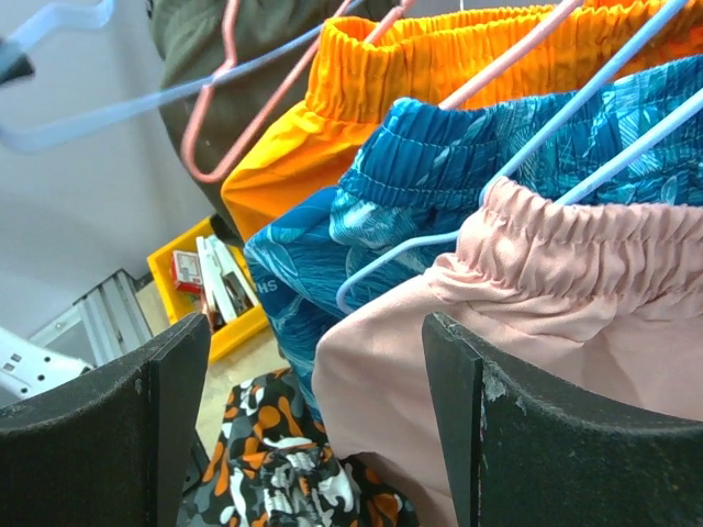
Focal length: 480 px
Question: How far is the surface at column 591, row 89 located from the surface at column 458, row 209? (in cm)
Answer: roughly 6.7 cm

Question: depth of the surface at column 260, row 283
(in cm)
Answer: roughly 23.8 cm

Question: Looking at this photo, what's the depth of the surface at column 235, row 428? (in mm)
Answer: roughly 499 mm

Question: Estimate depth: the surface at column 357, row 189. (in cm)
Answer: roughly 18.8 cm

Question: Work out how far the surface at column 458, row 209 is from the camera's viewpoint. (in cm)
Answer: roughly 19.5 cm

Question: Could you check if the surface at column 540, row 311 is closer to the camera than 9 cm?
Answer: no

